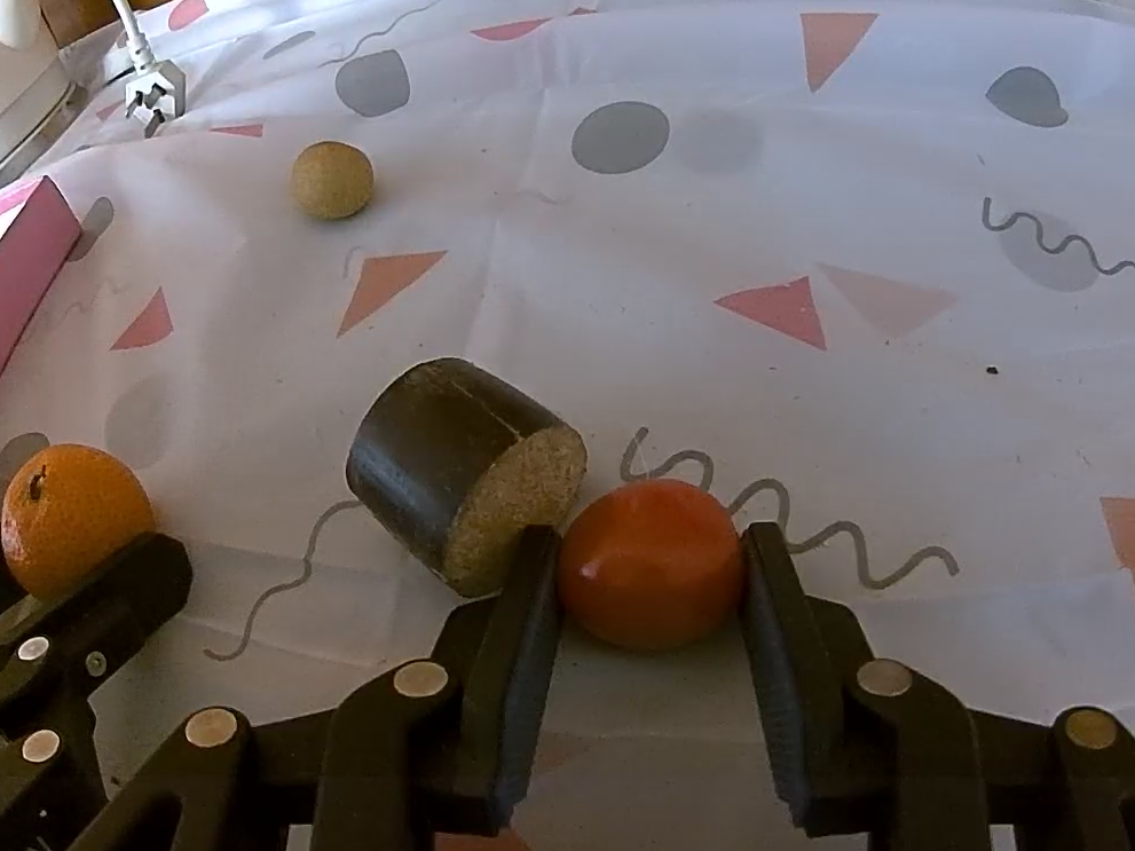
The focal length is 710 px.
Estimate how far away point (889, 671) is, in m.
0.08
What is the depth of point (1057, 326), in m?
0.15
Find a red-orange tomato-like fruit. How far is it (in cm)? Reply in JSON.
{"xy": [651, 564], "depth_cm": 10.4}
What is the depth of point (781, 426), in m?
0.14
